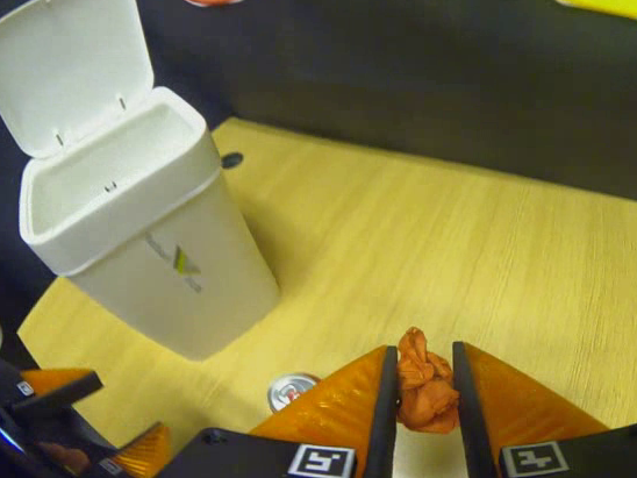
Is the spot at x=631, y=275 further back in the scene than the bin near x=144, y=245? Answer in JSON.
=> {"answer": true}
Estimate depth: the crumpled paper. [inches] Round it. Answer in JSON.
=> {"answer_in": 5}
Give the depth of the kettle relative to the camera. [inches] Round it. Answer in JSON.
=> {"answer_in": null}
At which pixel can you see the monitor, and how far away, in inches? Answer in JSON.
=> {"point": null, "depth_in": null}
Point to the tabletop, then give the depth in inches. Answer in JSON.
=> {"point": [494, 257], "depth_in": 19}
